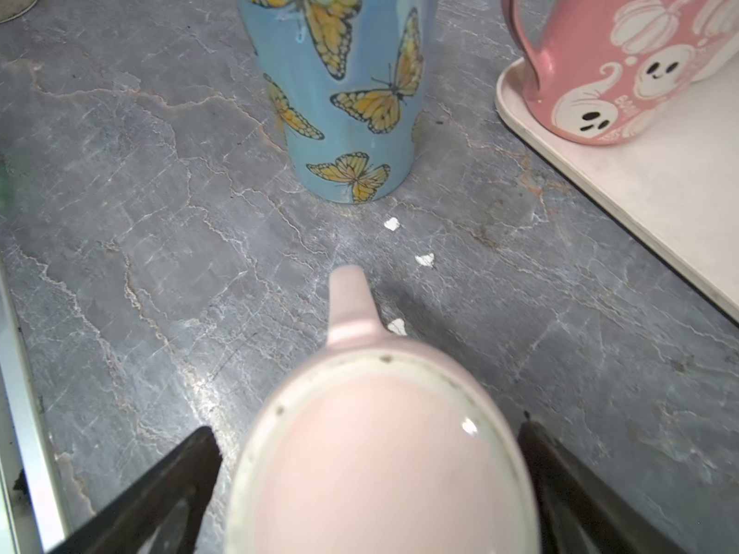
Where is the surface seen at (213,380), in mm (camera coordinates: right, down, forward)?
(-80, 50, 162)

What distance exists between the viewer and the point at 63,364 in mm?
166

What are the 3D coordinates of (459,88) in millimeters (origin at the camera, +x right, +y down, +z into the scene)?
(67, -133, 231)

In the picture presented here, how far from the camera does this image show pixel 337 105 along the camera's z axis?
131 millimetres

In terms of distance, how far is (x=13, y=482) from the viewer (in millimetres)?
146

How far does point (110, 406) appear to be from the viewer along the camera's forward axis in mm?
158

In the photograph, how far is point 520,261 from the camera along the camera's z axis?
0.181m

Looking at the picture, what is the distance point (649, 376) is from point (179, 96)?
34.4 cm

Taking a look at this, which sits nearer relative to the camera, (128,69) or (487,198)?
(487,198)

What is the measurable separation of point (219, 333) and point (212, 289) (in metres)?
0.026

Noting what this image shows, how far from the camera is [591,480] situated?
0.073m

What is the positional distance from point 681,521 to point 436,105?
248 mm

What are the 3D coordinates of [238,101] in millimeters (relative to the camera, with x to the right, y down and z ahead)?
(-99, -125, 232)

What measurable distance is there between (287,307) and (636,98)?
0.218 metres

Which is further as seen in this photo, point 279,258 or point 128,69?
point 128,69

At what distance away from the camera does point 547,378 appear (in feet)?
0.523

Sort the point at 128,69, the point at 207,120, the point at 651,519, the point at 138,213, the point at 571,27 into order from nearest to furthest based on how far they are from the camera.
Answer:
the point at 651,519, the point at 571,27, the point at 138,213, the point at 207,120, the point at 128,69

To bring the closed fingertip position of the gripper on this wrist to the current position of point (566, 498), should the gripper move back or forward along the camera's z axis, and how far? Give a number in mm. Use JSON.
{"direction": "back", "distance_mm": 21}

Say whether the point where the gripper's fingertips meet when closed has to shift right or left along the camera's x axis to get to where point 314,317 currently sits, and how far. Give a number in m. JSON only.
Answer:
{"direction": "left", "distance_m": 0.028}

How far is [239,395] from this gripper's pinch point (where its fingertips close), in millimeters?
90

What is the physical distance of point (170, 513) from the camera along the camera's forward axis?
0.264 feet

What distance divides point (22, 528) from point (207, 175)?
0.186 m

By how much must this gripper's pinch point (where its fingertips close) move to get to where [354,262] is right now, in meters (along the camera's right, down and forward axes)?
(-0.007, -0.055, 0.087)

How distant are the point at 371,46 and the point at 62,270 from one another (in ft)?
0.696

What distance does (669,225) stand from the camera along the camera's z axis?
184 mm

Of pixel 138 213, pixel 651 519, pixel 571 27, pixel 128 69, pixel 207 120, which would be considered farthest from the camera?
pixel 128 69

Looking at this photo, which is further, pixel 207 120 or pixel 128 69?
pixel 128 69
